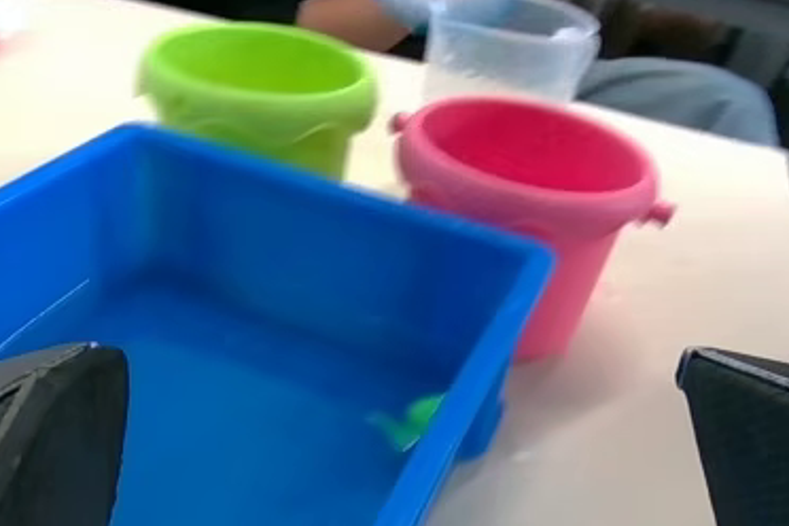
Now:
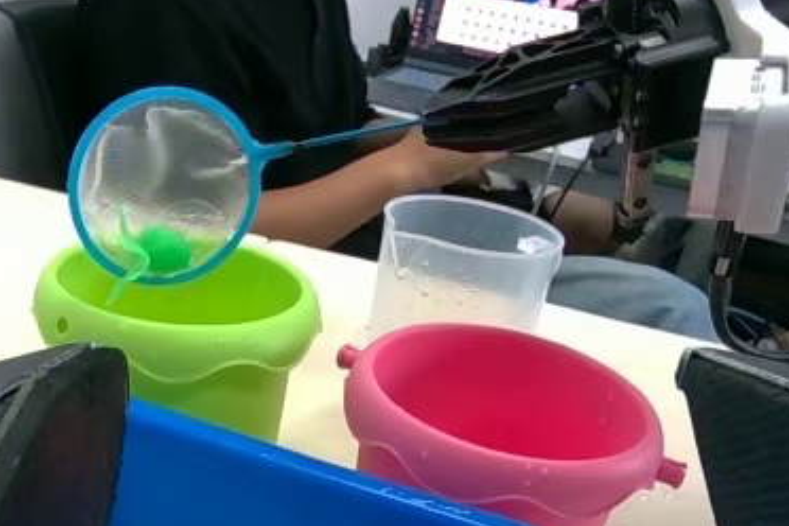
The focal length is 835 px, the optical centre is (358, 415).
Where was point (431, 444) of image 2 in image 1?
[465, 180]
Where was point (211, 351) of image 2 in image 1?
[297, 115]
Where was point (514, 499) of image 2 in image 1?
[529, 224]
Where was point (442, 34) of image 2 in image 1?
out of view
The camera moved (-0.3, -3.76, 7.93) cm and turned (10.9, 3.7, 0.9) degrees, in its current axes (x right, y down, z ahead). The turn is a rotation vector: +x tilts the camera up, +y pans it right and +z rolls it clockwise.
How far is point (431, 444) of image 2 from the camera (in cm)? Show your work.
Same point in image 1: (465, 180)
Lens distortion: small
With the camera's turn undone = (465, 180) rotated by (-10.9, -3.7, -0.9) degrees = (405, 344)
Disparity in y = 344 − 444 = -100 px
Pixels from centre = 344 − 415 = -71 px
Depth = (focal length × move down − pixels from centre × move ahead) / disparity = (835 × (-3.76) − (-71) × 7.93) / (-100) = (-3139.6 − (-563.03)) / (-100) = -2576.57 / (-100) = 25.8 cm
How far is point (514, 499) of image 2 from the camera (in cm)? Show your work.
Same point in image 1: (529, 224)
Lens distortion: small
With the camera's turn undone = (529, 224) rotated by (-10.9, -3.7, -0.9) degrees = (468, 385)
Disparity in y = 385 − 499 = -114 px
Pixels from centre = 385 − 415 = -30 px
Depth = (focal length × move down − pixels from centre × move ahead) / disparity = (835 × (-3.76) − (-30) × 7.93) / (-114) = (-3139.6 − (-237.9)) / (-114) = -2901.7 / (-114) = 25.5 cm
